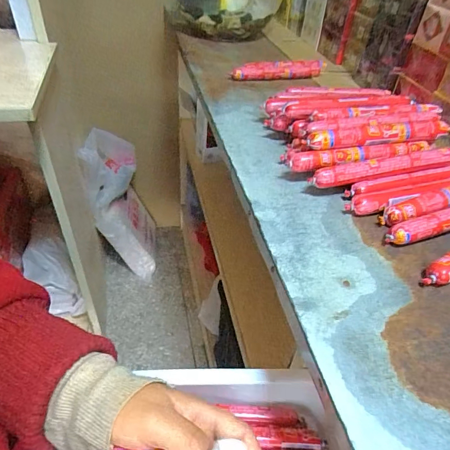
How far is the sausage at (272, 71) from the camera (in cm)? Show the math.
Edges: (231, 72), (324, 68)
Physical size ≈ 15.9 cm
Size in the image = √((324 - 231)² + (72 - 68)²) = 93 px
Focal length ≈ 360 px
Depth = focal length · physical size / size in the image = 360 · 15.9 / 93 = 61.5 cm
